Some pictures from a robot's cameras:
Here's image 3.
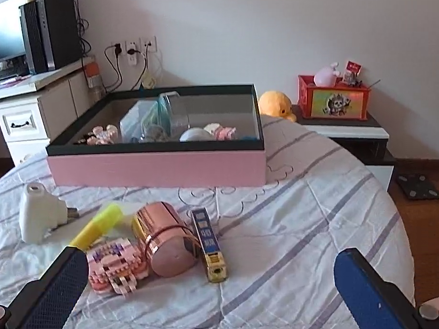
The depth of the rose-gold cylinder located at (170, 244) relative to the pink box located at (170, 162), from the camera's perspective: closer.
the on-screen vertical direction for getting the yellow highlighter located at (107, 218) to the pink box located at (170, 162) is up
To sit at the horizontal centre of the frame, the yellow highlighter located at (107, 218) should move right.
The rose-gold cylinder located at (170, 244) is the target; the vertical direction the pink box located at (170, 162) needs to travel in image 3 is down.
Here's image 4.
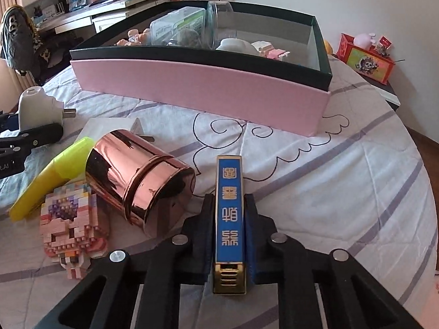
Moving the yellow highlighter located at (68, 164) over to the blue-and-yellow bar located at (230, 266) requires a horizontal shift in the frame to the right.
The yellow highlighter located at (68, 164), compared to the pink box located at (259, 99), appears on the left side in the image.
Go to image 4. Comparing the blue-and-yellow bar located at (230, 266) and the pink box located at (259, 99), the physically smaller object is the blue-and-yellow bar.
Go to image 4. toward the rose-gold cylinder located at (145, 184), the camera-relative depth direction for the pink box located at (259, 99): closer
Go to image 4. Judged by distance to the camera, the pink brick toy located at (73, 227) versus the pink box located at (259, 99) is closer.
